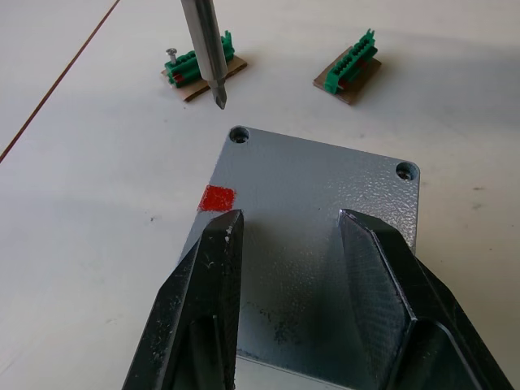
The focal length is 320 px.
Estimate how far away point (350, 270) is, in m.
0.09
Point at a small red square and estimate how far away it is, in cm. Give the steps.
Position in the image: (216, 197)
Endpoints: (201, 197), (233, 202)
Size in the image = √((233 − 201)² + (202 − 197)²) = 32 px
Physical size ≈ 1.1 cm
Distance = focal length × physical size ÷ size in the image = 320 × 1.1 ÷ 32 = 11.0 cm
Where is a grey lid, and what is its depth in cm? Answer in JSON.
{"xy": [312, 210], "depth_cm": 10.4}
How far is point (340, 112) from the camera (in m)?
0.20
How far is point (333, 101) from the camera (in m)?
0.20
